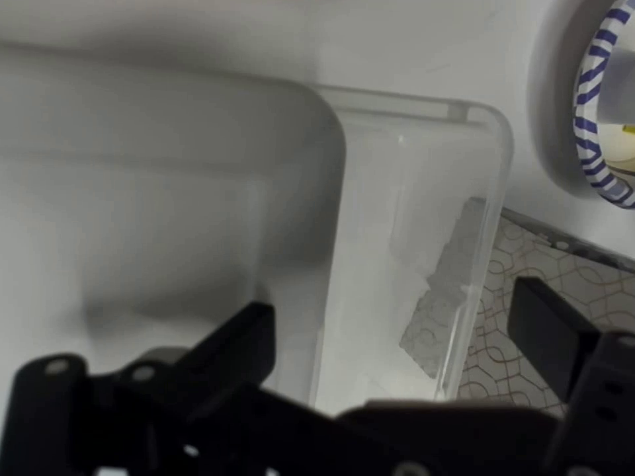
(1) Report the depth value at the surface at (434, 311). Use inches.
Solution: 12.3 in.
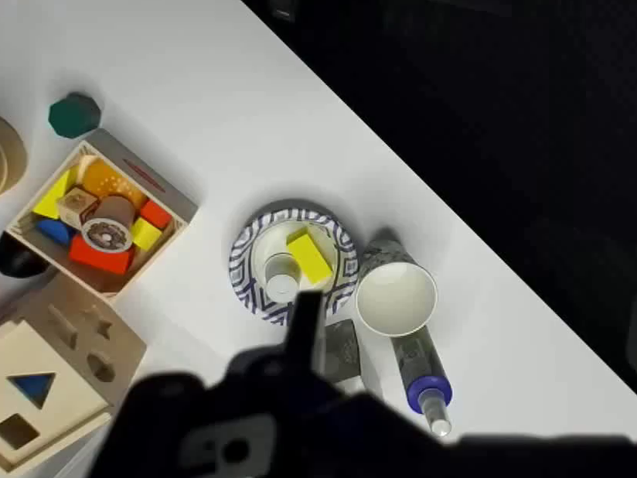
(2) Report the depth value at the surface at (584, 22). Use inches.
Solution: 51.7 in.
